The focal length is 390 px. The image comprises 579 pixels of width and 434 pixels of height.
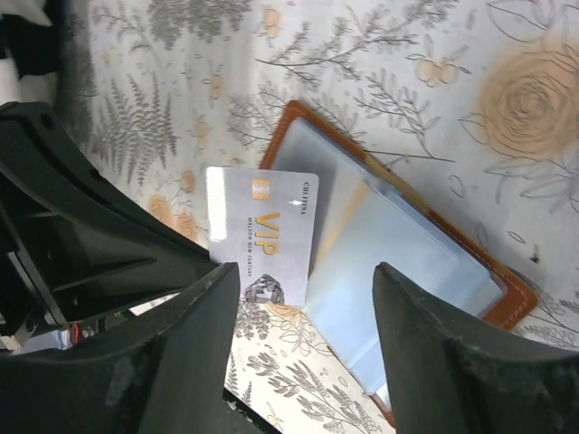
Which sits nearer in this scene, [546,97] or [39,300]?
[546,97]

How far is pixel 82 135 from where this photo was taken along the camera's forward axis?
427 mm

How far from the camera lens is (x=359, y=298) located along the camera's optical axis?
0.20 metres

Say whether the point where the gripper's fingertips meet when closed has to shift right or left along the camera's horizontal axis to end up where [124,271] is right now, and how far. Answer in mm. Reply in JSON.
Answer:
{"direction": "left", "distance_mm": 90}

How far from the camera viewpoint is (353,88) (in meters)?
0.20

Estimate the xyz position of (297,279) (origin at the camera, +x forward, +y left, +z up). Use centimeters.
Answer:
(22.0, -0.5, -3.5)

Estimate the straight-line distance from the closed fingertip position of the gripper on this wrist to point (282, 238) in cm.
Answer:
5.7

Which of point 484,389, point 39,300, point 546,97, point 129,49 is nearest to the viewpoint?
point 484,389

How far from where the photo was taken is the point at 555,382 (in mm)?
42

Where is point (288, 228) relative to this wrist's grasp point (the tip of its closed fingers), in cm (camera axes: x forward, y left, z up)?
(5.3, 0.6, 1.4)

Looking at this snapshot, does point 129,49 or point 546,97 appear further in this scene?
point 129,49

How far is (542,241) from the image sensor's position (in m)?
0.15

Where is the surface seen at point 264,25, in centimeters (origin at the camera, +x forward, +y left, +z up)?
(23.6, 1.5, 11.5)

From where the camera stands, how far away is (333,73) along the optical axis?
0.21 metres

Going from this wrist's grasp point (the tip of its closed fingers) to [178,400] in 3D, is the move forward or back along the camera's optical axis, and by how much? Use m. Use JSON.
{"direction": "back", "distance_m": 0.067}

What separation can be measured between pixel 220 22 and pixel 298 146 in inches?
4.42

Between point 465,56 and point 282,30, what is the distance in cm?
10.9

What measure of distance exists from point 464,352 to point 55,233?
0.612 feet

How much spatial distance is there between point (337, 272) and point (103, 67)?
0.31m

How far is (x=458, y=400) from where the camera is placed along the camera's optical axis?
0.203ft

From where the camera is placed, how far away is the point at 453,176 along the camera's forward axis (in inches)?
6.79

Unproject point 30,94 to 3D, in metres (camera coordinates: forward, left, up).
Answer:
(0.393, 0.254, 0.120)

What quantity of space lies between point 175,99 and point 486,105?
9.00 inches

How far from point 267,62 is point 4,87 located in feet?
0.82

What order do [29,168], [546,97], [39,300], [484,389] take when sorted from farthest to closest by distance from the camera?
[39,300], [29,168], [546,97], [484,389]

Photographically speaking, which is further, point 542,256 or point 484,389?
point 542,256

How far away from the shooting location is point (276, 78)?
23.5cm
